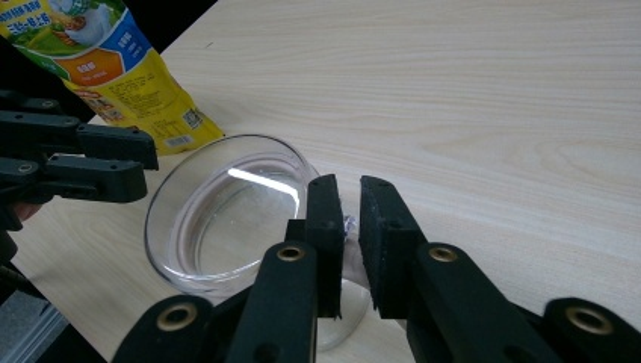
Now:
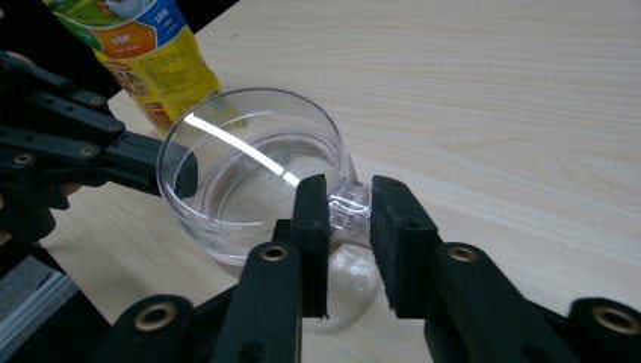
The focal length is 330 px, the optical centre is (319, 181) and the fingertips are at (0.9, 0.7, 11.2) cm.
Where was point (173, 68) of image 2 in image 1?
[144, 91]
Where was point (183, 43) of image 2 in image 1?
[151, 65]
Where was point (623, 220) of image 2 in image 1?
[606, 210]
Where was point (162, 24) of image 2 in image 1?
[127, 49]
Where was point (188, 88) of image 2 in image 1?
[162, 109]
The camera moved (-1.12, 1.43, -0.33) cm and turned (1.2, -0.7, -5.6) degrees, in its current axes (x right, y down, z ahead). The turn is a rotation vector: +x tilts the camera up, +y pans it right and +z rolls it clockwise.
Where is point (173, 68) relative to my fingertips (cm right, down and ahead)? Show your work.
Same point in image 1: (144, 91)
Lens distortion: small
Without the rotation = (144, 91) rotated by (-1.2, 0.7, 5.6) degrees = (159, 83)
Shift in y = 83 - 68 = 15 px
Pixels from centre = 83 - 181 = -98 px
Depth = (focal length * move down - pixels from centre * move ahead) / shift = (330 * 1.43 - (-98) * (-0.33)) / 15 = (471.9 - 32.34) / 15 = 439.56 / 15 = 29.3 cm
Right of the camera: about -13.2 cm
Down from the camera: about -10.1 cm
Offset = (right, down, depth) - fingertips = (-13.2, -10.1, 29.3) - (0.9, 0.7, 11.2) = (-14.1, -10.8, 18.1) cm
Would closing now pinch that exact spot? no
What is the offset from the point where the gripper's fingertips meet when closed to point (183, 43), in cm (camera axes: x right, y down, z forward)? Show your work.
Same point in image 1: (151, 65)
Lens distortion: small
Without the rotation = (151, 65) rotated by (-1.2, 0.7, 5.6) degrees = (169, 58)
Shift in y = 58 - 43 = 15 px
Pixels from centre = 58 - 181 = -123 px
Depth = (focal length * move down - pixels from centre * move ahead) / shift = (330 * 1.43 - (-123) * (-0.33)) / 15 = (471.9 - 40.59) / 15 = 431.31 / 15 = 28.8 cm
Right of the camera: about -12.0 cm
Down from the camera: about -12.1 cm
Offset = (right, down, depth) - fingertips = (-12.0, -12.1, 28.8) - (0.9, 0.7, 11.2) = (-12.9, -12.8, 17.6) cm
Would closing now pinch that exact spot? no
